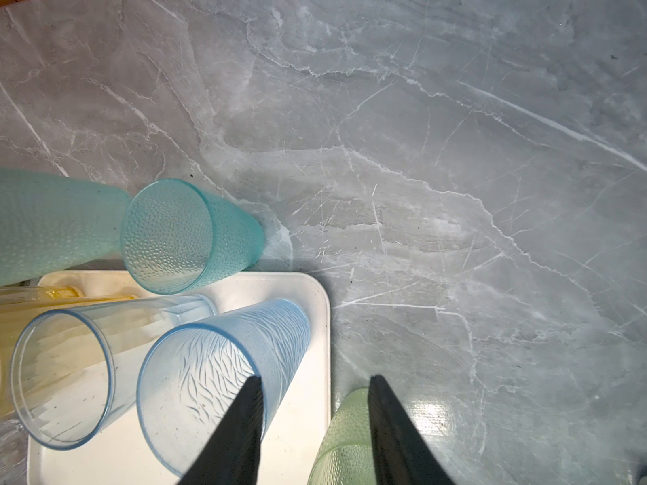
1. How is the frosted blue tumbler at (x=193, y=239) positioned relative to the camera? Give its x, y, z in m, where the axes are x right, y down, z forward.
(-0.090, 0.004, 0.193)
